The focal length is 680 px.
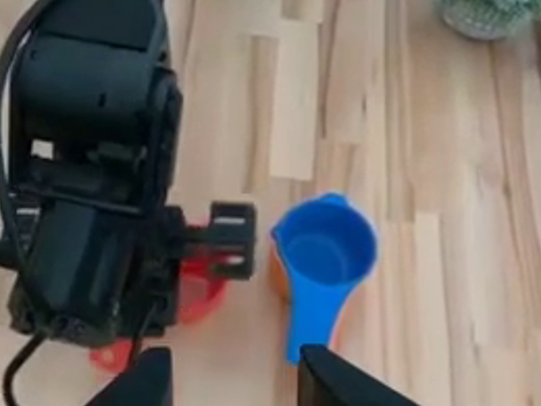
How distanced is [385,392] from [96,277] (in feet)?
0.863

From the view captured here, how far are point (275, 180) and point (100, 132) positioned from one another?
1.091 ft

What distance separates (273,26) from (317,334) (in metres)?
0.375

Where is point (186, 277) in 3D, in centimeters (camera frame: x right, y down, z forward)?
(-6.3, 5.5, 48.9)

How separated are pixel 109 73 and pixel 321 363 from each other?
0.796ft

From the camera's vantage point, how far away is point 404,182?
2.186ft

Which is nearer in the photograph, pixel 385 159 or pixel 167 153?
pixel 167 153

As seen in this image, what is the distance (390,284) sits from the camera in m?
0.605

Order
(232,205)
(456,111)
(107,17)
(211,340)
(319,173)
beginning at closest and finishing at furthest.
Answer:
(107,17), (232,205), (211,340), (319,173), (456,111)

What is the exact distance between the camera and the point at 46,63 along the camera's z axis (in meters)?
0.308

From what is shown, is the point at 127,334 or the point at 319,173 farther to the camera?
the point at 319,173

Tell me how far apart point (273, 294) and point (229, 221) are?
133 millimetres

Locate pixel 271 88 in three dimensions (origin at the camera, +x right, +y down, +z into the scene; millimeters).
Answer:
(-2, -115, 702)

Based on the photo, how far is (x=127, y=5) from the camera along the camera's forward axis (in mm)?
322

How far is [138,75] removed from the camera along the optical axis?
12.24 inches

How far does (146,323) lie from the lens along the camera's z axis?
415mm

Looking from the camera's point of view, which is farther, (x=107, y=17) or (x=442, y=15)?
(x=442, y=15)

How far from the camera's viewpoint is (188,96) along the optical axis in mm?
679

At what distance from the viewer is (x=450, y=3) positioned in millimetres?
735

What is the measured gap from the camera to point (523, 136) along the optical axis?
28.28 inches

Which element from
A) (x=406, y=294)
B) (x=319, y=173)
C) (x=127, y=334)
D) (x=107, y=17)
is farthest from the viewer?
(x=319, y=173)

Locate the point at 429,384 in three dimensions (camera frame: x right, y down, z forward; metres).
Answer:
(0.129, 0.149, 0.562)

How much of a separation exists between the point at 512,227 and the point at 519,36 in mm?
250
